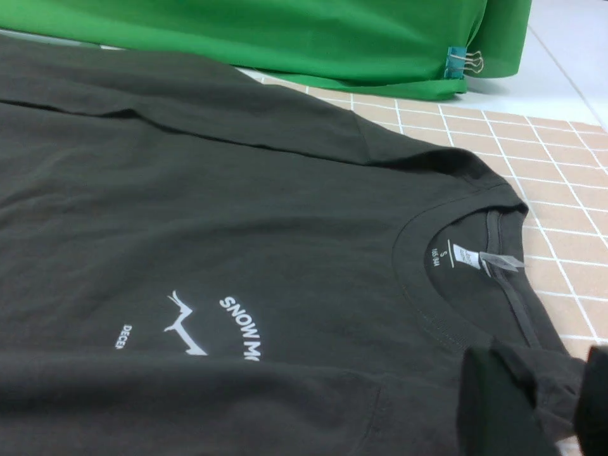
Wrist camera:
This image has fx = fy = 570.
estimated 3D distance, the clip at pixel (463, 63) to the surface at (411, 229): 11.3 inches
the surface at (373, 84) to the surface at (192, 123) depth separation: 4.9 inches
lens-to-clip at pixel (463, 63) distance: 24.1 inches
less depth (the surface at (118, 392) vs the surface at (593, 120)): the surface at (118, 392)
the surface at (118, 392) / the surface at (593, 120) distance: 22.7 inches
